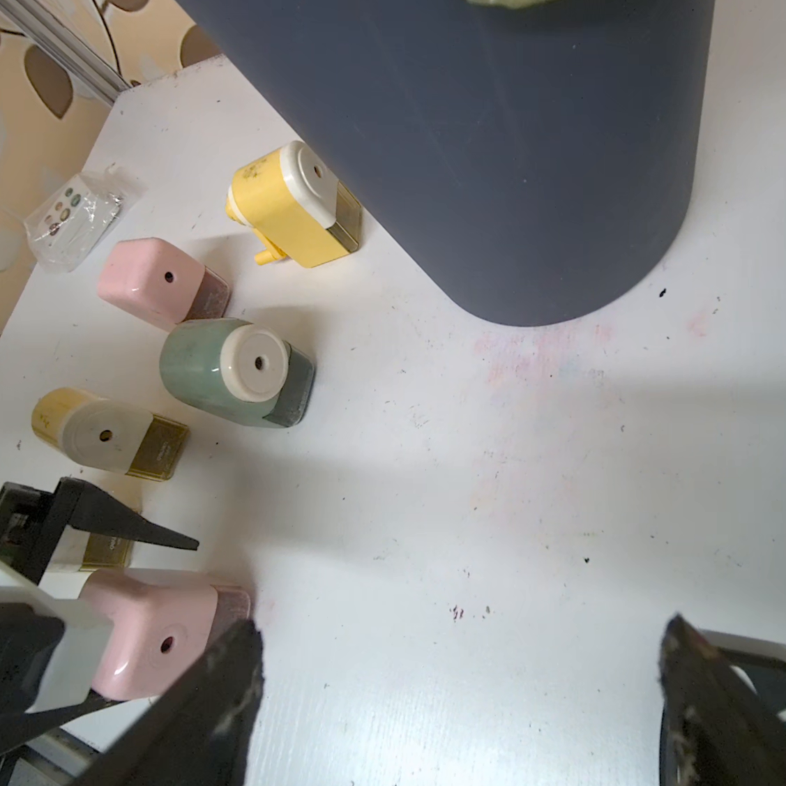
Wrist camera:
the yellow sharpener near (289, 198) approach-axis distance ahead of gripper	11.8 in
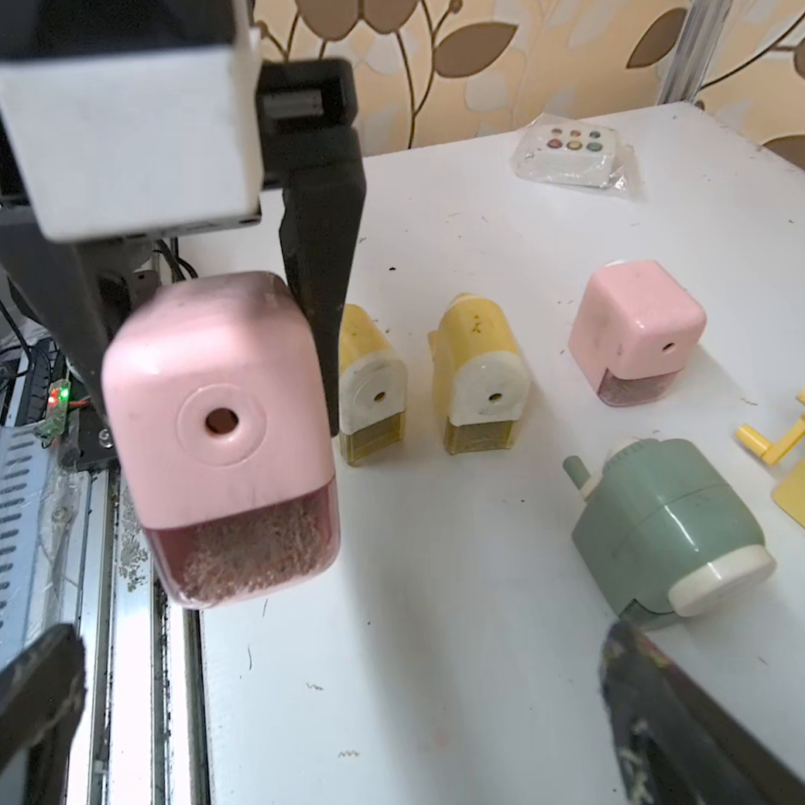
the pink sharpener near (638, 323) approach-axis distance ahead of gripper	10.0 in
